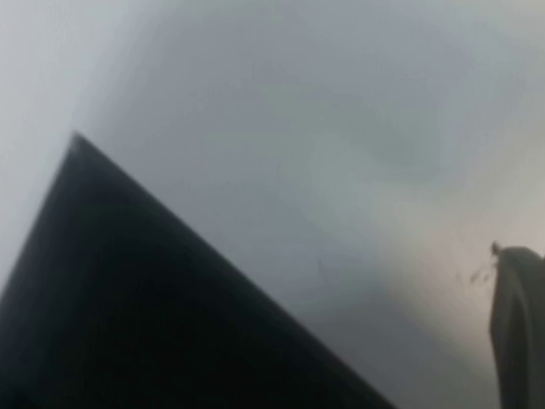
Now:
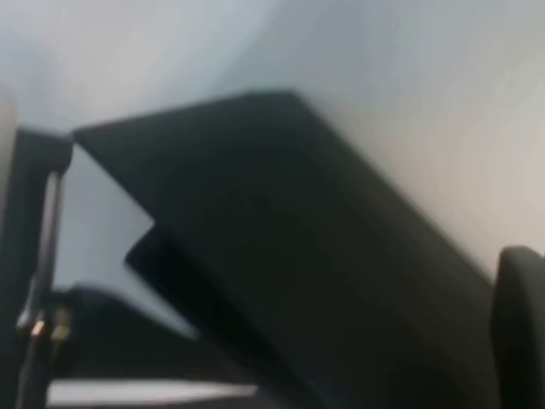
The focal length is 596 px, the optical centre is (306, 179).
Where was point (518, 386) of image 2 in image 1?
on the gripper
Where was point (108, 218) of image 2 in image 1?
out of view
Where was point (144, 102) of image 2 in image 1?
out of view
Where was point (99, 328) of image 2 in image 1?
out of view
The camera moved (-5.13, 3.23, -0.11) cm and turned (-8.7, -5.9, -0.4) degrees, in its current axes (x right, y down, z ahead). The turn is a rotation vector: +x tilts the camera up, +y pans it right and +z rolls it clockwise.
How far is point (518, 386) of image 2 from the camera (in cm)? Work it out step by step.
Match in image 1: it moves with the camera, so can't triangulate
Depth by eye ≈ 7.7 cm
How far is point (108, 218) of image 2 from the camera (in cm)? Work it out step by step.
Match in image 1: out of view, so can't triangulate
Depth by eye ≈ 21.4 cm
